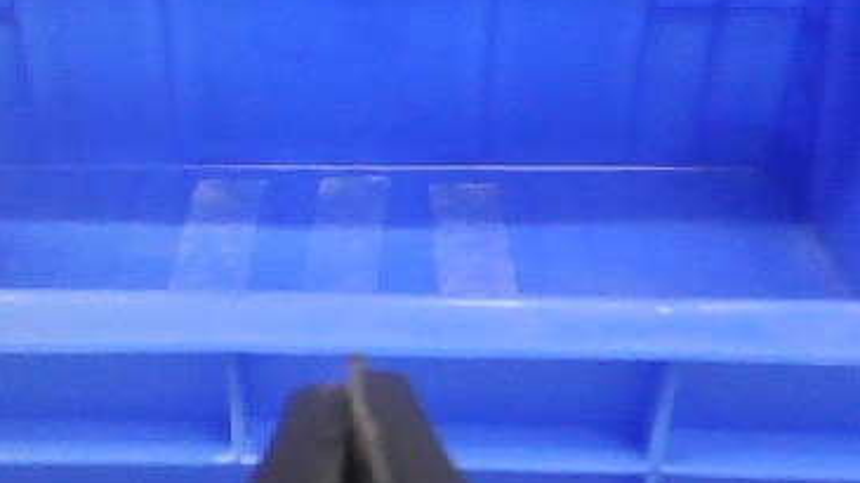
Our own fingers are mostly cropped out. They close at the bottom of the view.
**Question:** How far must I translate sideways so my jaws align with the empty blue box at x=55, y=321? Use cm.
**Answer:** 4.7 cm to the left, approximately.

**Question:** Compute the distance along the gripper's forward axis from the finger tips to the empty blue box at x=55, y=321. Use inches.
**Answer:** 2.6 in.

